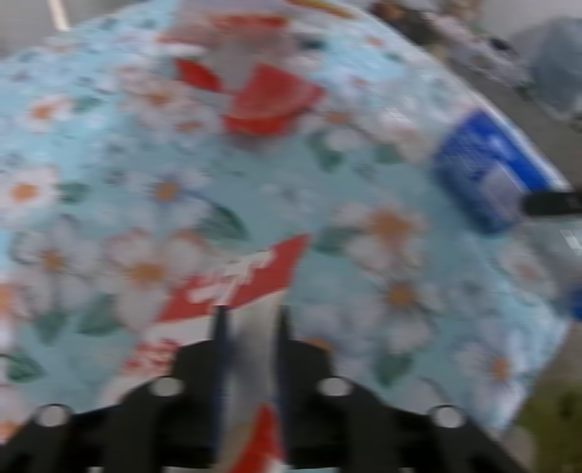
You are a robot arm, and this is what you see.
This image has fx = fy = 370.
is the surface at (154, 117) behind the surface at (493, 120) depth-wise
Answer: Yes
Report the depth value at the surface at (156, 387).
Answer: 0.07m
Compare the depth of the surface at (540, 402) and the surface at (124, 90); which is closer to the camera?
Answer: The surface at (540, 402)
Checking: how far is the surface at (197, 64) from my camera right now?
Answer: 0.32m
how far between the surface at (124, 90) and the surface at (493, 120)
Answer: 0.32m
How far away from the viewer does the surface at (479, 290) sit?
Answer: 0.23m
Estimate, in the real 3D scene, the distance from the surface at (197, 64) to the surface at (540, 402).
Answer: 0.41m
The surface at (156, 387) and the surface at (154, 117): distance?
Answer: 0.27m
